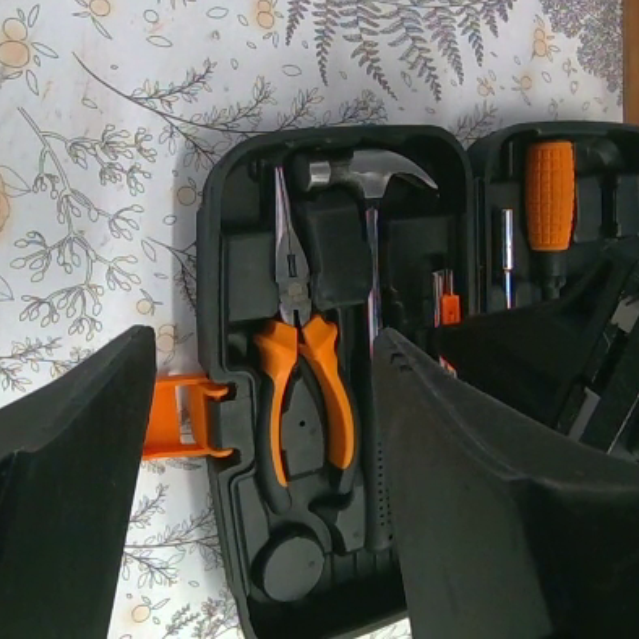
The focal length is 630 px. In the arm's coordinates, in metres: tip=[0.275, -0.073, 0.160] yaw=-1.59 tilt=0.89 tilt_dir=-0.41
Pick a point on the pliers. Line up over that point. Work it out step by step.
Pliers: at (278, 339)
Going straight down, the gripper lands at: (121, 277)
Gap right in the image ≈ 0.066 m
Gap up in the image ≈ -0.029 m
Image right, in the arm's axes = (cos(yaw), sin(yaw)) = (cos(-1.59), sin(-1.59)) = (-0.019, -1.000)
Image up, in the arm's axes = (-sin(yaw), cos(yaw)) = (1.000, -0.019)
Move = gap right × image right + gap up × image up = 0.066 × (-0.019, -1.000) + (-0.029) × (1.000, -0.019) = (-0.030, -0.065) m
New position = tip + move = (0.275, -0.073) + (-0.030, -0.065) = (0.245, -0.138) m
Distance to move = √((-0.030)² + (-0.065)²) = 0.072 m
Lined up before the move (within 0.02 m)? 0.072 ≥ 0.02, so no
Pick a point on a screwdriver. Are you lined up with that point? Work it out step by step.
Screwdriver: at (548, 159)
Going straight down, the gripper lands at: (121, 277)
Gap right in the image ≈ 0.230 m
Gap up in the image ≈ 0.059 m
Image right, in the arm's axes = (cos(yaw), sin(yaw)) = (cos(-1.59), sin(-1.59)) = (-0.019, -1.000)
Image up, in the arm's axes = (-sin(yaw), cos(yaw)) = (1.000, -0.019)
Move = gap right × image right + gap up × image up = 0.230 × (-0.019, -1.000) + 0.059 × (1.000, -0.019) = (0.055, -0.231) m
New position = tip + move = (0.275, -0.073) + (0.055, -0.231) = (0.330, -0.304) m
Distance to move = √(0.055² + (-0.231)²) = 0.237 m
Lined up (within 0.02 m)? 0.237 ≥ 0.02, so no
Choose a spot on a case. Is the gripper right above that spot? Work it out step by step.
Case: at (310, 548)
Going straight down, the gripper lands at: (121, 277)
Gap right in the image ≈ 0.089 m
Gap up in the image ≈ -0.138 m
Image right, in the arm's axes = (cos(yaw), sin(yaw)) = (cos(-1.59), sin(-1.59)) = (-0.019, -1.000)
Image up, in the arm's axes = (-sin(yaw), cos(yaw)) = (1.000, -0.019)
Move = gap right × image right + gap up × image up = 0.089 × (-0.019, -1.000) + (-0.138) × (1.000, -0.019) = (-0.140, -0.086) m
New position = tip + move = (0.275, -0.073) + (-0.140, -0.086) = (0.135, -0.159) m
Distance to move = √((-0.140)² + (-0.086)²) = 0.164 m
Lined up (within 0.02 m)? 0.164 ≥ 0.02, so no
